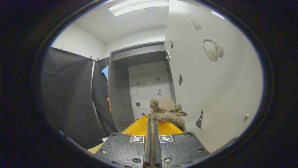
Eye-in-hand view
1. From where this photo was taken, how far away is the dark grey shoe cabinet at pixel column 121, row 93, in mm? Answer in a sentence.
From the viewpoint of this photo, the dark grey shoe cabinet at pixel column 121, row 93 is 493 millimetres away.
2. Where along the depth axis is point column 120, row 134, counting from the camera, in mm? Answer in a sentence.
Point column 120, row 134 is at a depth of 62 millimetres.
3. What's the z-distance of point column 130, row 139 from the camera, in mm? Answer in a sentence.
The distance between the lens and point column 130, row 139 is 55 millimetres.
4. Can you tell me whether point column 169, row 132 or point column 147, row 69 is closer to the camera? Answer in a sentence.
When point column 169, row 132 and point column 147, row 69 are compared by distance to the camera, the closer is point column 169, row 132.
5. Distance of point column 114, row 120 from the lens, in mm? Answer in a sentence.
In camera coordinates, point column 114, row 120 has a depth of 342 millimetres.
6. Would you say point column 159, row 112 or point column 167, row 93 is farther from the camera? Answer in a sentence.
Given point column 159, row 112 and point column 167, row 93, the farther one from the lens is point column 167, row 93.
7. Estimate how far point column 169, row 132 lies from the dark grey shoe cabinet at pixel column 121, row 93 in the physical scene. Answer in mm. Answer in a sentence.
Point column 169, row 132 lies at a distance from the dark grey shoe cabinet at pixel column 121, row 93 of about 476 millimetres.
